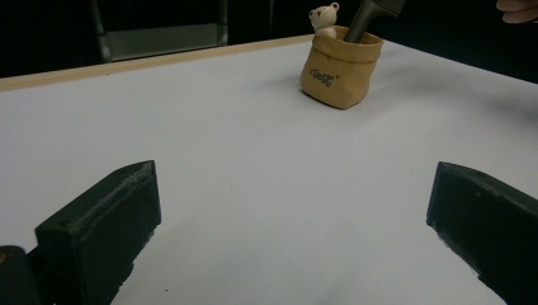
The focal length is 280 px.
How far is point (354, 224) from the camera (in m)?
0.195
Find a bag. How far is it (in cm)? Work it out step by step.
Pixel: (340, 61)
Endpoints: (308, 56), (370, 76)
Apparent size = sqrt((370 - 308)^2 + (76 - 56)^2) = 65 px
Physical size: about 7.5 cm
Distance from the camera = focal length * physical size / apparent size = 280 * 7.5 / 65 = 32.3 cm
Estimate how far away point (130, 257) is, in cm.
7.3
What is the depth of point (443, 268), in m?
0.174
